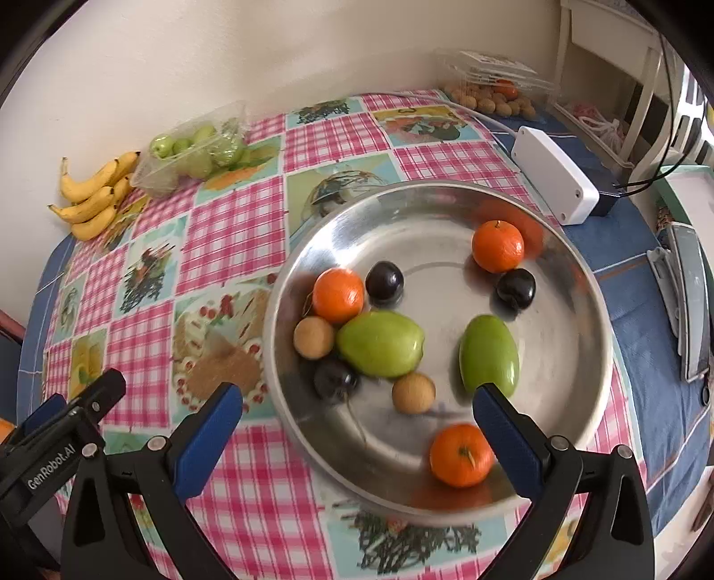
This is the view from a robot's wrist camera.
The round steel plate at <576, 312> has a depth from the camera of 15.5 centimeters.
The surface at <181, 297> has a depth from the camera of 23.0 centimeters.
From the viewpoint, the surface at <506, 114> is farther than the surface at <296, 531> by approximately 15.4 centimeters.
